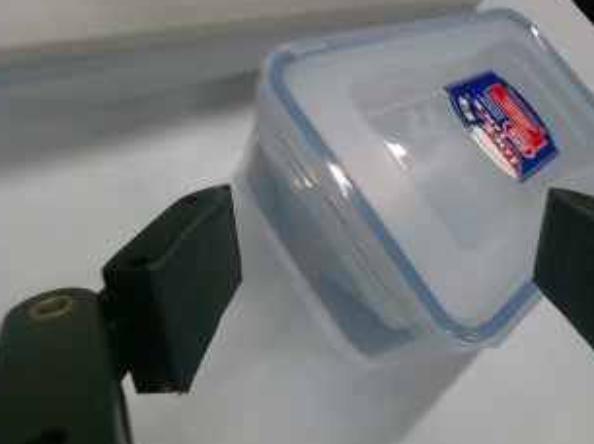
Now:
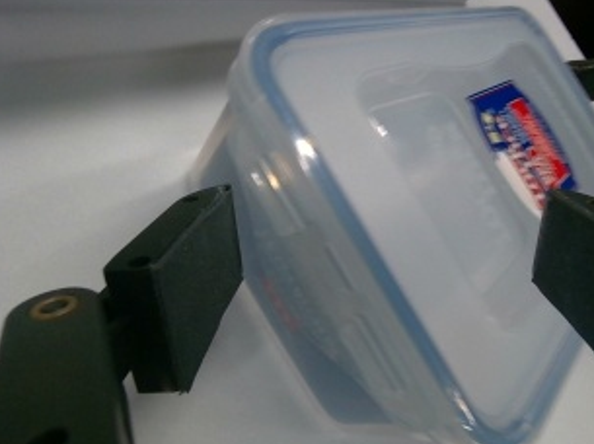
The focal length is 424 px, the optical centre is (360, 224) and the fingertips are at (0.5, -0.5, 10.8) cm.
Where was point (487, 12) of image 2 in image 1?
[476, 16]
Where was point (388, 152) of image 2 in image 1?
[378, 137]
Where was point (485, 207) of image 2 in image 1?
[457, 169]
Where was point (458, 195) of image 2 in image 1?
[435, 160]
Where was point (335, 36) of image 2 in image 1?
[331, 53]
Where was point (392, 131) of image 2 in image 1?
[381, 120]
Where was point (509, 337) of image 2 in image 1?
[484, 264]
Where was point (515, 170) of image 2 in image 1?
[489, 140]
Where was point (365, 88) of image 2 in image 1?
[359, 91]
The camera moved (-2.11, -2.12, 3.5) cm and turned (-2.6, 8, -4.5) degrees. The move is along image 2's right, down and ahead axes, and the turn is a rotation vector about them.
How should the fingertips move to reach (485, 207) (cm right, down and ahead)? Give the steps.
Match in image 1: (457, 169)
Lens distortion: small
With the camera's turn undone = (457, 169) rotated by (2.6, -8, 4.5) degrees = (401, 156)
Disparity in x = 401 - 485 = -84 px
Pixels from centre = 401 - 360 = 41 px
Depth = (focal length * move right - pixels from centre * move ahead) / disparity = (424 * (-2.11) - 41 * 3.5) / (-84) = (-894.64 - 143.5) / (-84) = -1038.14 / (-84) = 12.4 cm
Right of the camera = (x - centre x) * depth / focal length = (485 - 360) * 12.4 / 424 = 3.7 cm
Down from the camera = (y - centre y) * depth / focal length = (207 - 224) * 12.4 / 424 = -0.5 cm
From the fingertips = (right, down, depth) - fingertips = (3.7, -0.5, 12.4) - (0.5, -0.5, 10.8) = (3.2, 0.0, 1.6) cm
Would closing now pinch that exact spot? no
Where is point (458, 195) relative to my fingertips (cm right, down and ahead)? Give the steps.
Match in image 1: (435, 160)
Lens distortion: small
With the camera's turn undone = (435, 160) rotated by (2.6, -8, 4.5) degrees = (381, 145)
Disparity in x = 381 - 458 = -77 px
Pixels from centre = 381 - 360 = 21 px
Depth = (focal length * move right - pixels from centre * move ahead) / disparity = (424 * (-2.11) - 21 * 3.5) / (-77) = (-894.64 - 73.5) / (-77) = -968.14 / (-77) = 12.6 cm
Right of the camera = (x - centre x) * depth / focal length = (458 - 360) * 12.6 / 424 = 2.9 cm
Down from the camera = (y - centre y) * depth / focal length = (195 - 224) * 12.6 / 424 = -0.9 cm
From the fingertips = (right, down, depth) - fingertips = (2.9, -0.9, 12.6) - (0.5, -0.5, 10.8) = (2.4, -0.4, 1.8) cm
Would closing now pinch that exact spot? no
